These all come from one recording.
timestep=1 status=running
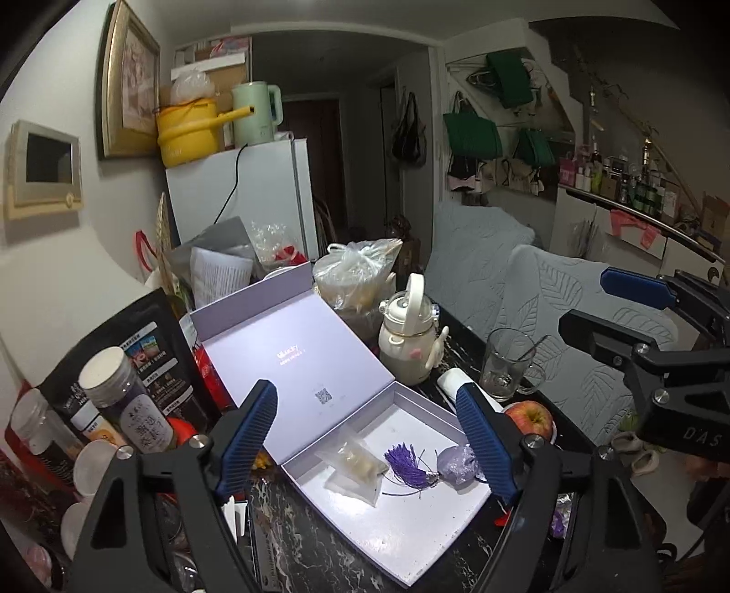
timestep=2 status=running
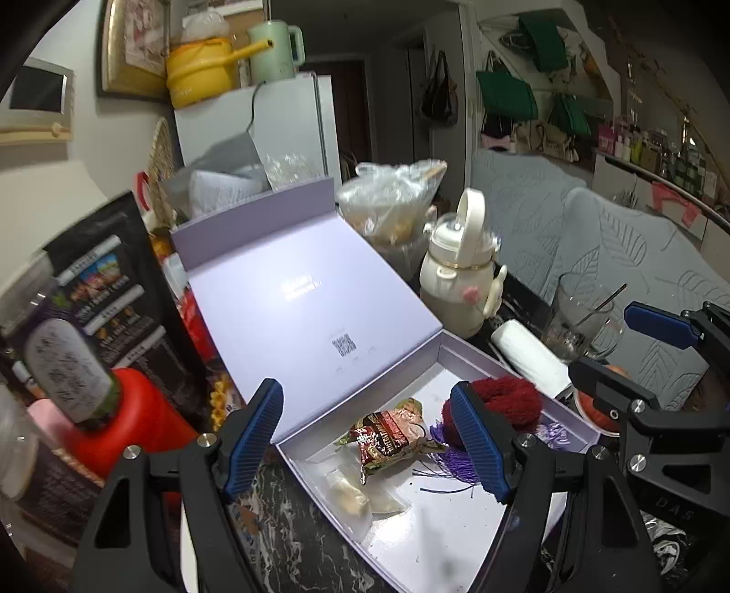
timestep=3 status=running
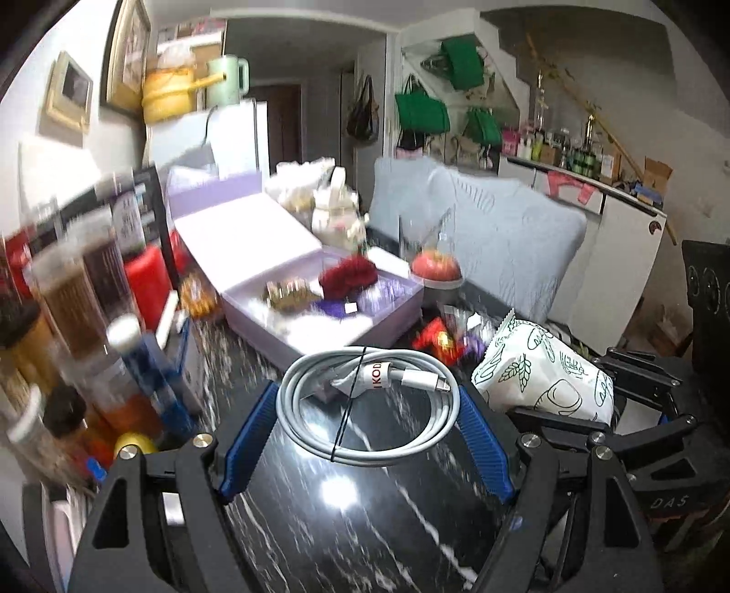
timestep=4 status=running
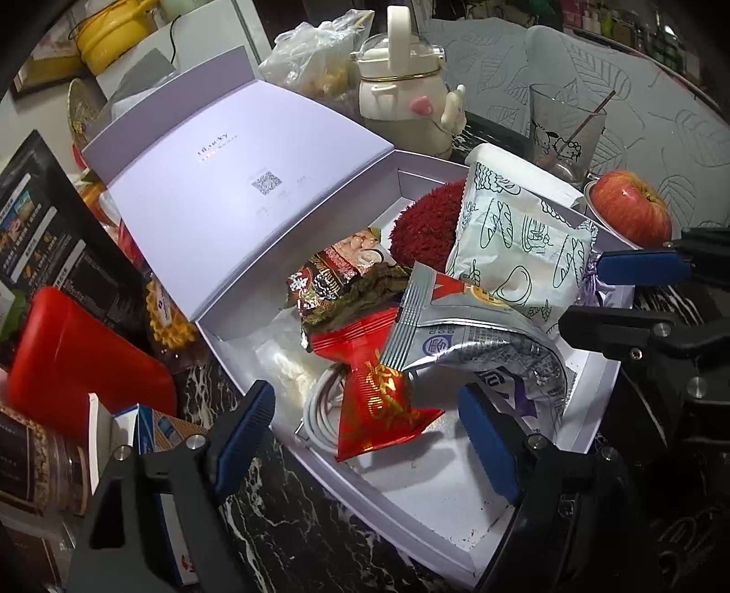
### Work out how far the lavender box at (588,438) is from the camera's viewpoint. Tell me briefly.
Roughly 8.7 cm from the viewpoint.

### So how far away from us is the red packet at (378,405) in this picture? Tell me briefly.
Somewhere near 10.7 cm.

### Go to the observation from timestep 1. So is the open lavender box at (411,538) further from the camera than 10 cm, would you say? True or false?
True

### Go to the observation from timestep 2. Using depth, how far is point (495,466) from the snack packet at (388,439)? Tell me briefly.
Close to 17.2 cm.

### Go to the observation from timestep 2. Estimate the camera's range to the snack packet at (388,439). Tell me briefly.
Close to 22.2 cm.

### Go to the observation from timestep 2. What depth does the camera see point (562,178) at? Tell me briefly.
55.7 cm, roughly.

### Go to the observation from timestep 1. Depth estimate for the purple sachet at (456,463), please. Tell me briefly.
Approximately 31.0 cm.

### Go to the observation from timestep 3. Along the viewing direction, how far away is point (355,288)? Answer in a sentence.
It's roughly 42.4 cm from the lens.

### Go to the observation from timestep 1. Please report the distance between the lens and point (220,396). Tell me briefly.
38.0 cm.

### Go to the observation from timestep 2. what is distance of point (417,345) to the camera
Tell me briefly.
29.6 cm.

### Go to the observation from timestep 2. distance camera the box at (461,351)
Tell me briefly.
Estimated at 30.3 cm.

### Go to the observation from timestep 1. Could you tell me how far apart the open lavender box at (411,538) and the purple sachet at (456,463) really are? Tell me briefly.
Just about 11.7 cm.

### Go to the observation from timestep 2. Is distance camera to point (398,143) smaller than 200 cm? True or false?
False

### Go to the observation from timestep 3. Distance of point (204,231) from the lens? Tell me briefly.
Close to 43.9 cm.

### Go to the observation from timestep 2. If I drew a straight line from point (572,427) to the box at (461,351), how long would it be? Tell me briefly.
15.6 cm

